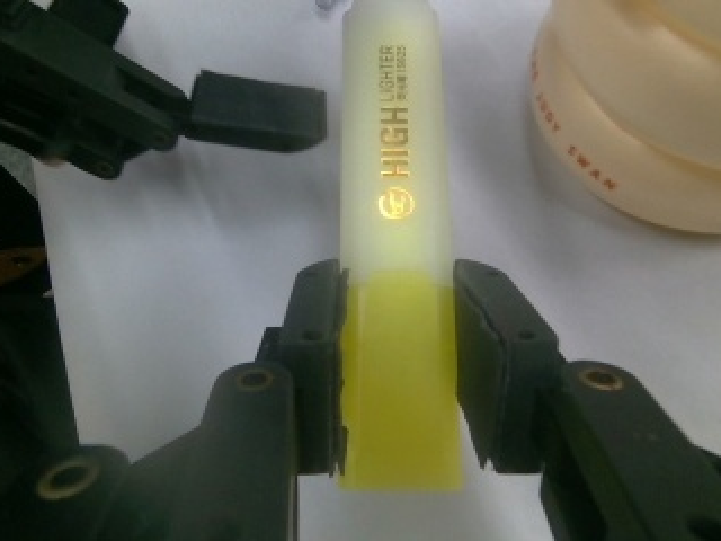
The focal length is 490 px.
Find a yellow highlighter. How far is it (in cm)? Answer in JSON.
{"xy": [397, 400], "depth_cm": 7.8}
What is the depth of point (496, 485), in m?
0.137
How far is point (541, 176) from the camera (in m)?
0.164
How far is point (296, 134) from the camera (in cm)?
14.0
